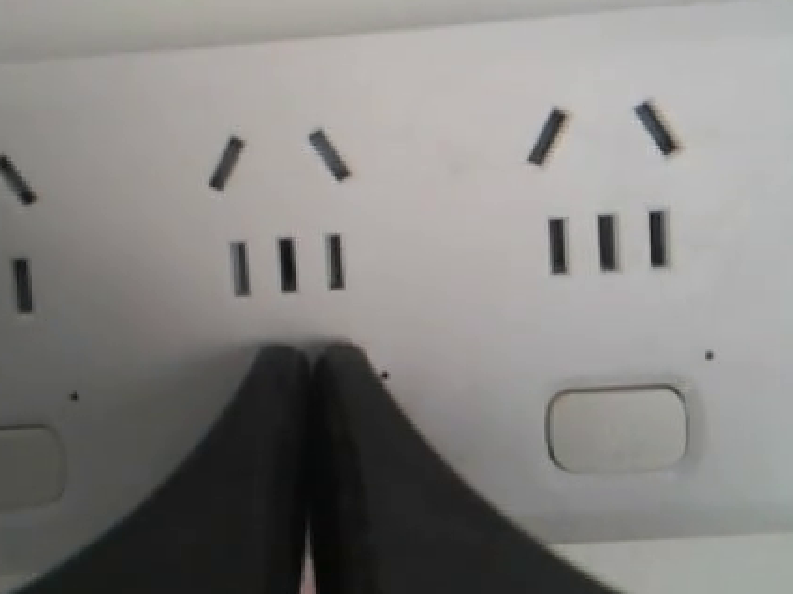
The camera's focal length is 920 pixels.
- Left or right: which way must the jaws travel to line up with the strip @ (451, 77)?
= right
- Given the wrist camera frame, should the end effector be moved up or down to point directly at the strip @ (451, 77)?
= up
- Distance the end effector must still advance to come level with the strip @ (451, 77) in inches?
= 0.5
